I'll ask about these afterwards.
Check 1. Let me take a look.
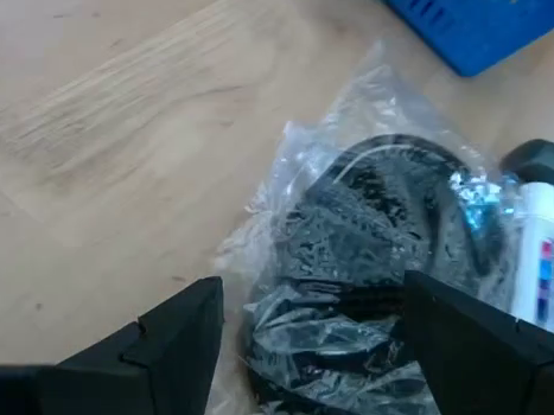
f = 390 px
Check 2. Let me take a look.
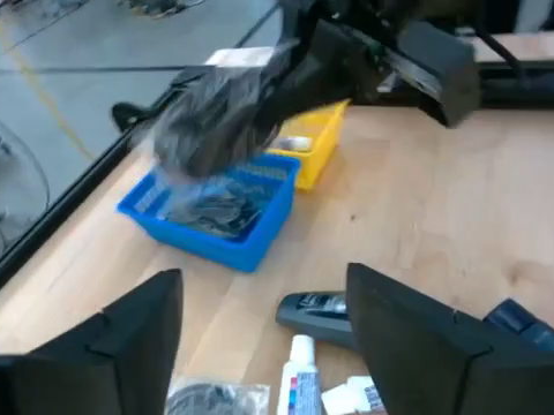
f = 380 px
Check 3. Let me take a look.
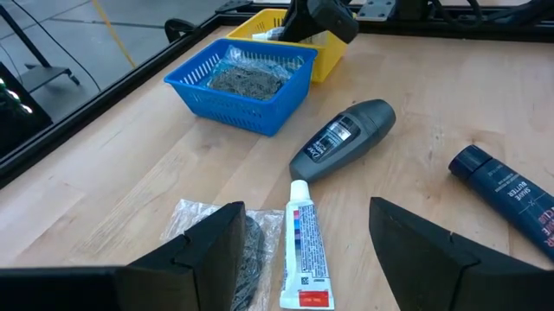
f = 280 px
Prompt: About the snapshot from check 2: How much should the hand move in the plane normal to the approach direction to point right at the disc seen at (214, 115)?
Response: left by 1.9 centimeters, then up by 3.2 centimeters

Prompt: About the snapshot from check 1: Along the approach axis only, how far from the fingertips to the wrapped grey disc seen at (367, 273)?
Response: roughly 1.9 centimeters

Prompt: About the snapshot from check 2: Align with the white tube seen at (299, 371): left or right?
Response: right

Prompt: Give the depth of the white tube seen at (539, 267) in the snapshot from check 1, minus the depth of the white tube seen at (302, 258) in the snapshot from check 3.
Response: -5.8 centimeters

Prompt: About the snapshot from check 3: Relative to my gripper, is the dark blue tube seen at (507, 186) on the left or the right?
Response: right

